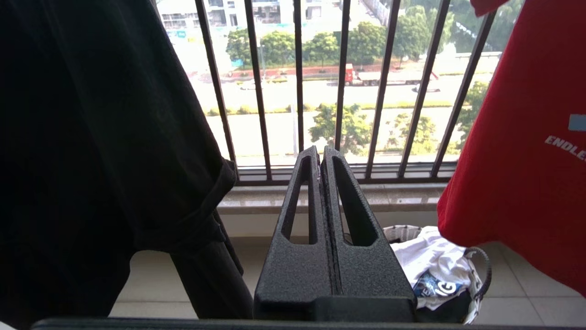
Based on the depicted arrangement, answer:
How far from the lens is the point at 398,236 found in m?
0.987

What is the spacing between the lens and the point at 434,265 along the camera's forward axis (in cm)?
87.9

